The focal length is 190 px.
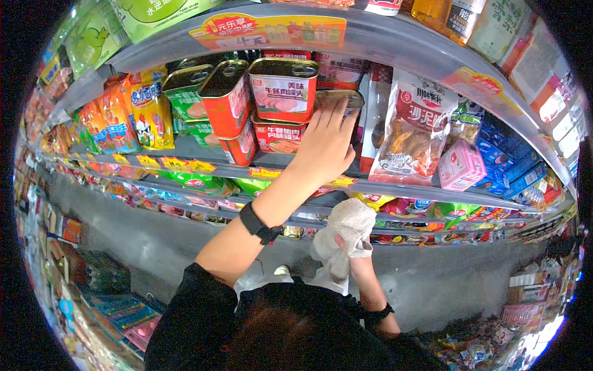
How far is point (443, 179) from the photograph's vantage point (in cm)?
34.9

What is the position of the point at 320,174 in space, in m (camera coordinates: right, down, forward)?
(0.023, -0.013, 0.257)

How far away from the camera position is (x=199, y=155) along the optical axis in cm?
39.2

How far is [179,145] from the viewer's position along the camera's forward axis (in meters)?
0.39

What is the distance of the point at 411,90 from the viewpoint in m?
0.26

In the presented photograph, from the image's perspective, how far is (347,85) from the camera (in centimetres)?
32.9

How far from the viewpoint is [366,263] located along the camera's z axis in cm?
31.8

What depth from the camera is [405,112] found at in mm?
280

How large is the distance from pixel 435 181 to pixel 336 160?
0.29 meters

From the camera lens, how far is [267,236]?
25.2 cm

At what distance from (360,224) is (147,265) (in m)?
1.91

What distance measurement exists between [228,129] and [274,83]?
0.10 metres

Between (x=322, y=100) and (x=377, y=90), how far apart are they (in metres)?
0.10

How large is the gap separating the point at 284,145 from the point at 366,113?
171 mm

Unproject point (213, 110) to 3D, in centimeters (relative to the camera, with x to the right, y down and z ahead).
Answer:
(-12.5, -10.3, 23.3)

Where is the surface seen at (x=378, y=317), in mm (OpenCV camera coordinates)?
(159, 281, 304)

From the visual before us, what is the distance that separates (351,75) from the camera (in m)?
0.31
